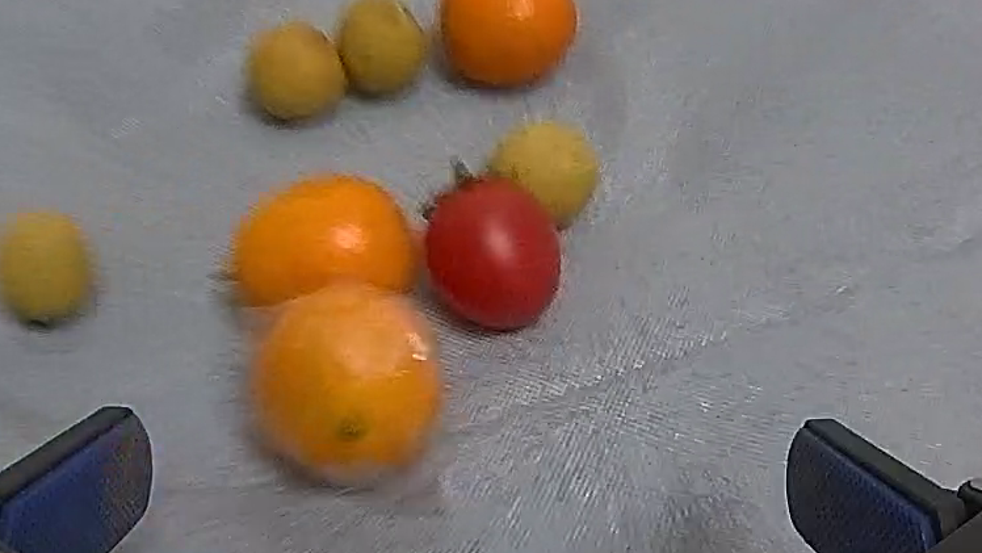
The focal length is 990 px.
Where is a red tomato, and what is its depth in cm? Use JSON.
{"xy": [490, 242], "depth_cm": 20.4}
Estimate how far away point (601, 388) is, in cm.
19.7
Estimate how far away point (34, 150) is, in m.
0.254
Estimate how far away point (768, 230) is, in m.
0.223
